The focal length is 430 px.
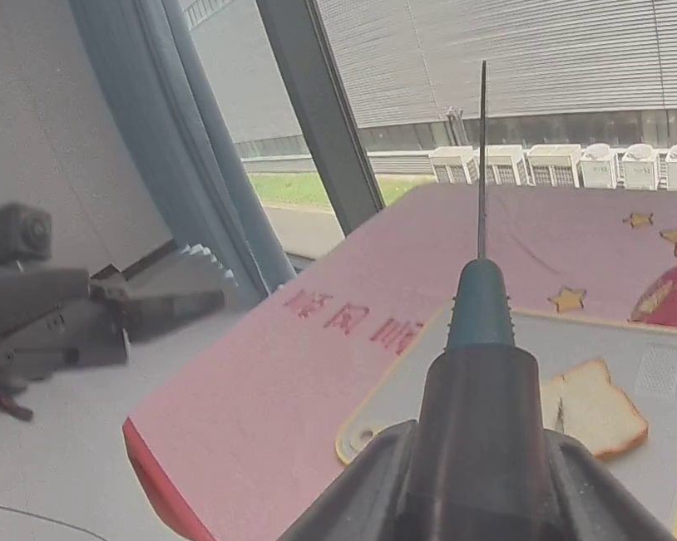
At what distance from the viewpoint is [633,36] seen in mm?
661

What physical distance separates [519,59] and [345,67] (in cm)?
65.5

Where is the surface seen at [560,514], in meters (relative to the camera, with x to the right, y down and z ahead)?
(0.035, 0.045, 0.065)

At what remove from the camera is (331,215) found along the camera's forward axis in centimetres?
196.0

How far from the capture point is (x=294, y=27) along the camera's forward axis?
4.249 ft

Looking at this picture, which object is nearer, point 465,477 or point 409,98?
point 465,477

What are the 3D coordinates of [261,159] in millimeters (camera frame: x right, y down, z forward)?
(-393, -535, 2154)

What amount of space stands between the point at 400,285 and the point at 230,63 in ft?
5.661

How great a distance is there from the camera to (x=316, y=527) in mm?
67

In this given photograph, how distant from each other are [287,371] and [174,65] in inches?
66.50

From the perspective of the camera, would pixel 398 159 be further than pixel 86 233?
No

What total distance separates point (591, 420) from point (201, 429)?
0.363 meters

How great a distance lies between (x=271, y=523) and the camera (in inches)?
12.55

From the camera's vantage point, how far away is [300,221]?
2227 mm

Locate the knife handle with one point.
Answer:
(481, 440)

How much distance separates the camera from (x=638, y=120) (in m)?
0.758

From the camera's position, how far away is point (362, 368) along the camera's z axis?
42.3cm

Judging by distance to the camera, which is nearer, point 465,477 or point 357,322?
point 465,477
